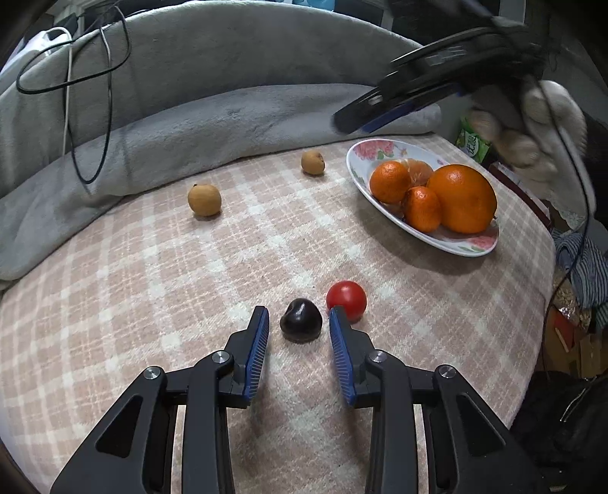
> will need to grip the dark cherry, how wide is it
Tell me briefly.
The estimated width of the dark cherry is 0.9 in.
> between the red cherry tomato and the flowered plate which is further from camera
Use a full sentence.
Depth comparison of the red cherry tomato and the flowered plate: the farther is the flowered plate.
> Depth reading at the grey blanket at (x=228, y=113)? Use a full sentence.
The grey blanket lies at roughly 8.1 in from the camera.
> the depth at the dark cherry? Use a full sentence.
Seen from the camera, the dark cherry lies at a depth of 4.9 in.
